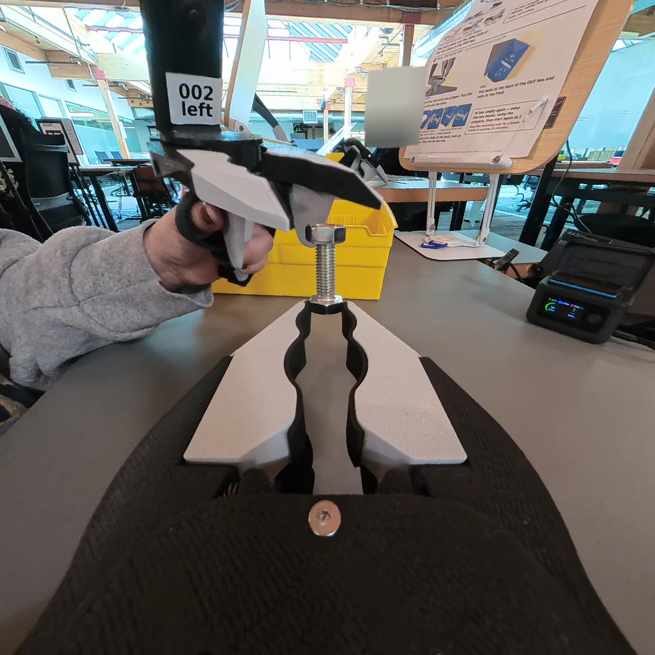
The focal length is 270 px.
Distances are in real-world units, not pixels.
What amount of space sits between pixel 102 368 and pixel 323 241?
0.266 m

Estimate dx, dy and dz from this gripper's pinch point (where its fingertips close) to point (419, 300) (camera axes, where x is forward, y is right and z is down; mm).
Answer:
(235, 131, -26)

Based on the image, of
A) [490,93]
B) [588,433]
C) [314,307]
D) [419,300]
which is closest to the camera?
[314,307]

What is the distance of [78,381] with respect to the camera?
249 mm

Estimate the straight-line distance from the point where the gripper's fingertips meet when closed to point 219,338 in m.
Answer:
0.196

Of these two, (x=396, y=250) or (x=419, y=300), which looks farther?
(x=396, y=250)

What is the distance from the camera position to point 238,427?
0.234 ft

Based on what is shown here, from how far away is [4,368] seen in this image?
0.787 feet

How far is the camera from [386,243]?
333 mm

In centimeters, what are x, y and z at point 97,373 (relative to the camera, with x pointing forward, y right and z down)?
(25.7, -21.5, 4.3)

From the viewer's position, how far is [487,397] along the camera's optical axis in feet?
0.755

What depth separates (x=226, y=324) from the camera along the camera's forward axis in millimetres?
333

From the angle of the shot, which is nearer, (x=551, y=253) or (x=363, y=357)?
(x=363, y=357)

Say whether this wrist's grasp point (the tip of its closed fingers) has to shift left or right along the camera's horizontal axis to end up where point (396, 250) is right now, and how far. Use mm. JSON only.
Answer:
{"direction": "right", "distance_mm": 149}

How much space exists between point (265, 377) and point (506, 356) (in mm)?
276

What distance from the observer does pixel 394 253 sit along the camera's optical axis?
580mm

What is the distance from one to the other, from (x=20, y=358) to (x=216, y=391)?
0.889ft

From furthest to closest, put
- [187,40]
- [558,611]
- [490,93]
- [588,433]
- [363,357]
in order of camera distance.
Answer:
[490,93] > [588,433] > [187,40] > [363,357] > [558,611]

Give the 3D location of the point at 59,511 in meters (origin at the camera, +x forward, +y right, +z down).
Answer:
(0.156, -0.153, 0.105)

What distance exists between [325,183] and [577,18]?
0.534m

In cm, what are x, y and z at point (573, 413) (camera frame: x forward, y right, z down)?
(21.5, 19.2, 6.7)

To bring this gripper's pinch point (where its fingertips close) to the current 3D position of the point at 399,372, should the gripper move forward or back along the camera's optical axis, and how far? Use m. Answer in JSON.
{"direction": "back", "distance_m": 0.065}

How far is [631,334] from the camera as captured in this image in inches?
12.28

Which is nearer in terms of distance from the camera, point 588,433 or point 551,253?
point 588,433

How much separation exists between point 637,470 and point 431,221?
2.004 ft

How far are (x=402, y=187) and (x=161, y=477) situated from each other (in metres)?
0.779

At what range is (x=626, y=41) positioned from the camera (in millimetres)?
3631
